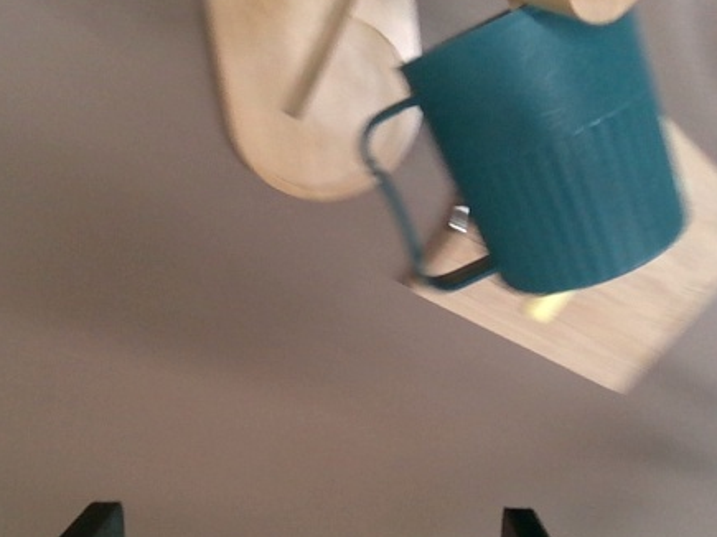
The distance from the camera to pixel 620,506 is 0.895 m.
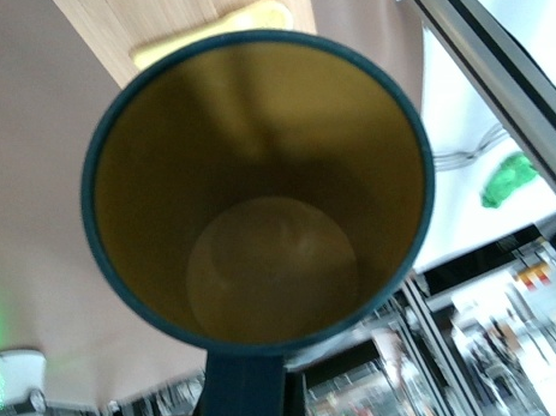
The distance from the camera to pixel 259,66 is 0.132 m.
